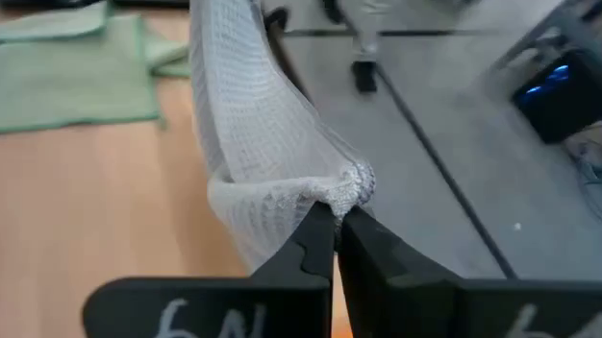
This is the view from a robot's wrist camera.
From where this photo was taken, how far away is the spot at (443, 16)?
[1] 9.6 feet [2] 17.6 feet
=> [1]
how much further back is the spot at (482, 79) compared to the spot at (122, 64)
[1] 4.4 feet [2] 2.8 feet [3] 1.8 feet [4] 6.9 feet
=> [4]
Assess if the spot at (153, 124) is at a larger distance from the camera than the spot at (477, 177).
[1] Yes [2] No
=> [2]
Distance of the spot at (511, 47) from the lens?
[1] 9.8 feet [2] 5.0 feet [3] 19.2 feet [4] 37.6 feet
=> [1]
Could you estimate how far the spot at (441, 164) is from the camera?
[1] 6.2 feet [2] 11.5 feet
=> [1]
Give me the direct distance from the spot at (511, 47) to the spot at (122, 64).
[1] 23.3 feet [2] 11.6 feet [3] 46.8 feet
=> [2]
